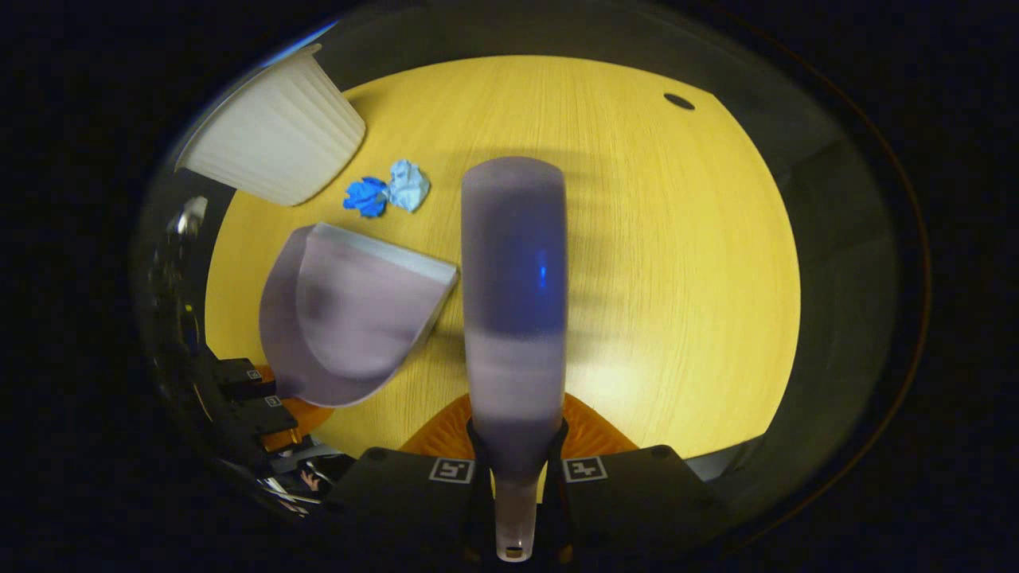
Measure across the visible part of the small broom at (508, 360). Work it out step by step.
Actual size ≈ 3.6 cm
Edge pixels: (466, 360), (564, 360)
Size in the image = 564 - 466 = 98 px
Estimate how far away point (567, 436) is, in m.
0.09
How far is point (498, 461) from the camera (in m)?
0.09
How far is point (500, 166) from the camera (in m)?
0.08
